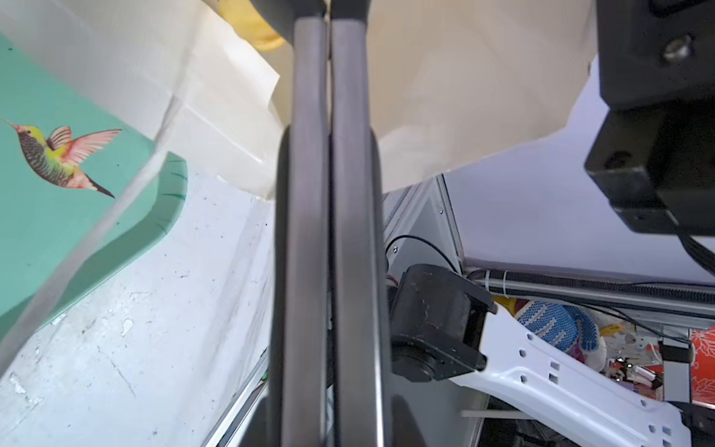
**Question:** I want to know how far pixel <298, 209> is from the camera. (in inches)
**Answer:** 2.9 in.

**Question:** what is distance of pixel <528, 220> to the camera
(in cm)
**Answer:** 66.2 cm.

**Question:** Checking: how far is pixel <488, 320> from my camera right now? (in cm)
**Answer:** 35.3 cm.

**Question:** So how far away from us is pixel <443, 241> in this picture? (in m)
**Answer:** 0.682 m.

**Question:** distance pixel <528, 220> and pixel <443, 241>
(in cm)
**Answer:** 13.4 cm.

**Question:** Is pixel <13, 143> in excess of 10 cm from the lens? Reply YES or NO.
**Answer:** YES.

